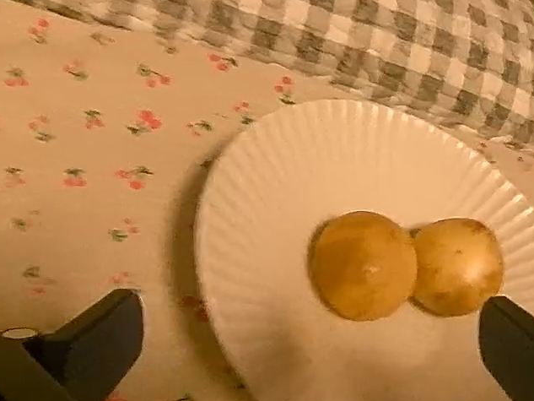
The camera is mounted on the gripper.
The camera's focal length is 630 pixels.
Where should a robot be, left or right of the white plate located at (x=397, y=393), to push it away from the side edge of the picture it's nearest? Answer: Right.
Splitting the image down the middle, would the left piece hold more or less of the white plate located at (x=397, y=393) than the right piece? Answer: Less.
